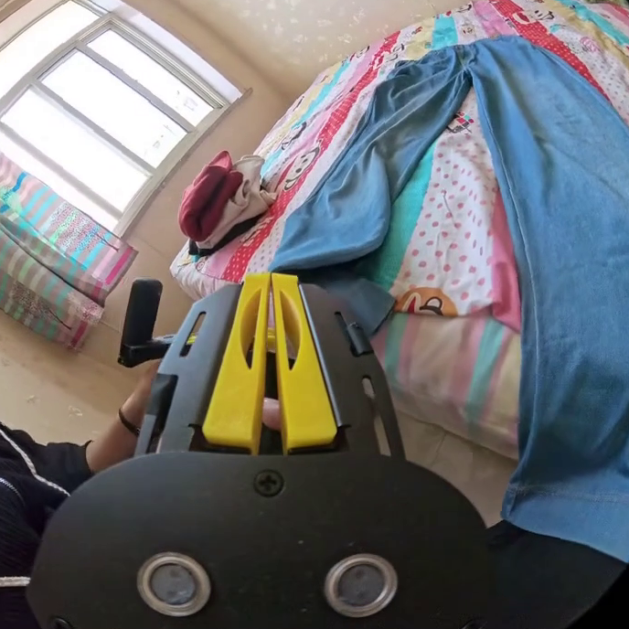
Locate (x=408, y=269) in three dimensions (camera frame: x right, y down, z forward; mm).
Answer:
(120, -54, 313)

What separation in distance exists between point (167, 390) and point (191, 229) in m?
0.757

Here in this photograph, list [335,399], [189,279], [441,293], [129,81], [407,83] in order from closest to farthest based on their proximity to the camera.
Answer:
[335,399] → [441,293] → [407,83] → [189,279] → [129,81]

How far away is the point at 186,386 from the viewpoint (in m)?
0.067

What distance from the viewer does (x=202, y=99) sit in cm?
158.5

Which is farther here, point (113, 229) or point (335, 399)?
point (113, 229)

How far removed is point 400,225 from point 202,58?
2319 millimetres

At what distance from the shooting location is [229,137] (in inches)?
61.88

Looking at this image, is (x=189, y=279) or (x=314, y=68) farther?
(x=314, y=68)

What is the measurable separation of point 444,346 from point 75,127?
2.393 meters

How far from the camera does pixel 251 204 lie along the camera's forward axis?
0.717 metres

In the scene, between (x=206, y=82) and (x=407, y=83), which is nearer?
(x=407, y=83)

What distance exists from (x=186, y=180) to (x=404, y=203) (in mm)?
1667

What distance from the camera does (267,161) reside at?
3.343ft

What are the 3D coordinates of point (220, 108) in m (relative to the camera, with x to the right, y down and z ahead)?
(-0.739, -1.759, 1.632)

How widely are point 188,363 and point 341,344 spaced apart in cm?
5.1

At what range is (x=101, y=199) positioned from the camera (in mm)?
1279

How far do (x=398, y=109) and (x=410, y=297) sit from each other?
1.811ft

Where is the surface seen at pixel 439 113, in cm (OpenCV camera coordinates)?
(28.6, -40.5, 40.8)

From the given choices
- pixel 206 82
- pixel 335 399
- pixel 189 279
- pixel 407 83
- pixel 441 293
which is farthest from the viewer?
pixel 206 82

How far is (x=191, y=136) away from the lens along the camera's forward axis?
1.510m

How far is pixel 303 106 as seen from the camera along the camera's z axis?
1.207m

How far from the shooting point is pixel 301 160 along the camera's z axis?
770mm
